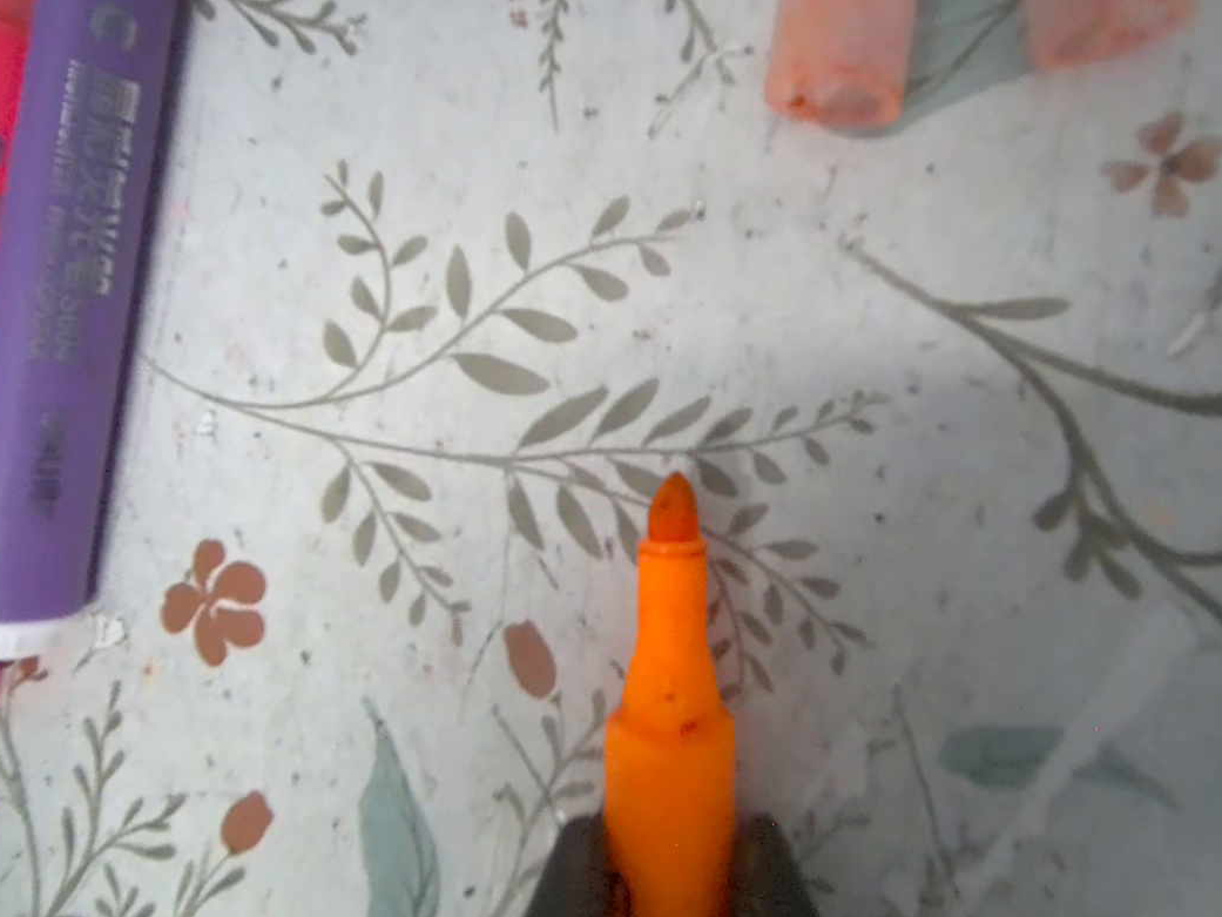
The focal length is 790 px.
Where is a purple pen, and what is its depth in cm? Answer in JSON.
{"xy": [94, 95], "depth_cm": 10.5}
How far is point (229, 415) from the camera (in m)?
0.112
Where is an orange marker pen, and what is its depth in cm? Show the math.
Position in the image: (673, 820)
Edges: (605, 805), (734, 805)
Span in the image = 734 - 605 = 129 px
Real span ~ 1.4 cm
Distance = focal length * real span / span in the image = 790 * 1.4 / 129 = 8.6 cm
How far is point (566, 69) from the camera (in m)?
0.102
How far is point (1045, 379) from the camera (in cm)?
8.9
